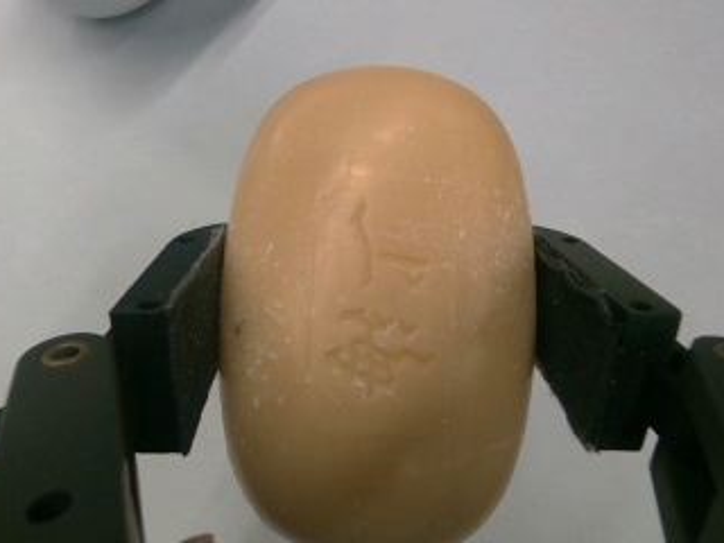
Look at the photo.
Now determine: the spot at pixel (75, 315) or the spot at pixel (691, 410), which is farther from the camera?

spot at pixel (75, 315)

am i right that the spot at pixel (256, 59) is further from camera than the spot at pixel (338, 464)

yes

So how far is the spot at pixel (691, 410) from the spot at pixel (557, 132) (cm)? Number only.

15.4

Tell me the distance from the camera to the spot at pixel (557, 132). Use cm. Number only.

19.8

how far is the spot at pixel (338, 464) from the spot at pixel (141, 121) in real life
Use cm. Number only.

18.0

